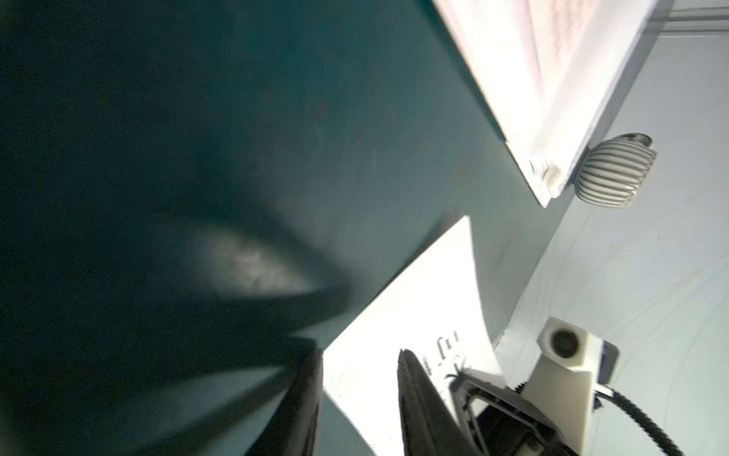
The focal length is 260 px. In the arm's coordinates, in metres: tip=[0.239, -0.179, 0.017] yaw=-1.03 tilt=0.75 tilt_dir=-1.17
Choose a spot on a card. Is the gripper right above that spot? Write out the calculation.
Card: pixel (414, 308)
Spot straight below the gripper: (339, 340)
Offset right in the image ≈ 0.049 m
Offset up in the image ≈ -0.018 m, after correcting for the viewing angle (in raw pixels, the point is above the landing spot)
Image right, in the arm's axes = (cos(yaw), sin(yaw)) = (cos(-1.03), sin(-1.03)) = (0.515, -0.857)
Image up, in the arm's axes = (-sin(yaw), cos(yaw)) = (0.857, 0.515)
Move = offset right × image right + offset up × image up = 0.049 × (0.515, -0.857) + (-0.018) × (0.857, 0.515) = (0.010, -0.051) m
Goal = tip + move = (0.239, -0.179) + (0.010, -0.051) = (0.249, -0.230) m
Length of the move = √(0.010² + (-0.051)²) = 0.052 m
Lined up (within 0.02 m)? 0.052 ≥ 0.02, so no
